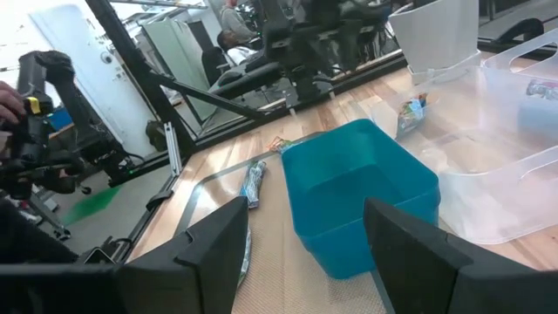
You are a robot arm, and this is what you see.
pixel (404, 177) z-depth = 30.1 centimetres
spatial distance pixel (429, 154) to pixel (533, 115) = 10.9 centimetres
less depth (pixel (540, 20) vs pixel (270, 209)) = Pixel (270, 209)
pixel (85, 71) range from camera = 282.7 centimetres
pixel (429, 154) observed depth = 36.6 centimetres
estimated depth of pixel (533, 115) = 29.9 centimetres
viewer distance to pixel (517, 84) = 30.2 centimetres
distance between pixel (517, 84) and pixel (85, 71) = 344.1 centimetres
